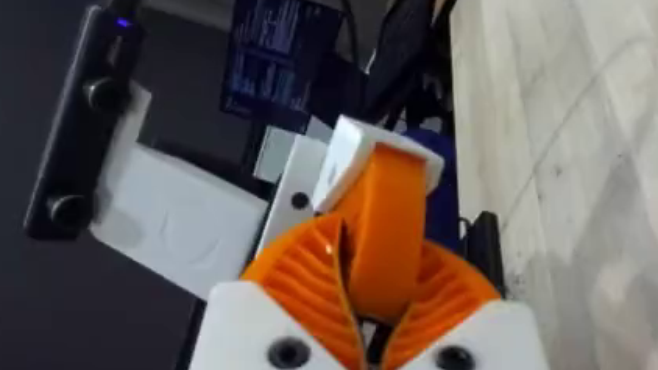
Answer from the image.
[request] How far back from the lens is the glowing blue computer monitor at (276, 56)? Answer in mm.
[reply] about 2150mm
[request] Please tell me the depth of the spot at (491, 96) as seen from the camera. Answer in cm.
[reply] about 58.3cm
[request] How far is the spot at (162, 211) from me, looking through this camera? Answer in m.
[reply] about 0.295m
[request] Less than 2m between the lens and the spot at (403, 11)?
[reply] yep
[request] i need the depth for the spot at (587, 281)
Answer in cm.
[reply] about 33.4cm
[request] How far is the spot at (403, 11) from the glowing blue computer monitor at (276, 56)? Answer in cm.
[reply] about 104.7cm
